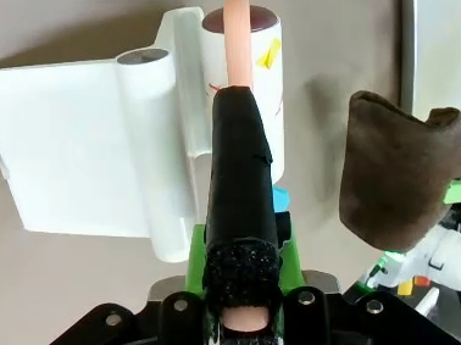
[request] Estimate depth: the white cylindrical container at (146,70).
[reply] 179 mm from the camera.
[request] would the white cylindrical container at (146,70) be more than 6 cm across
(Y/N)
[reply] N
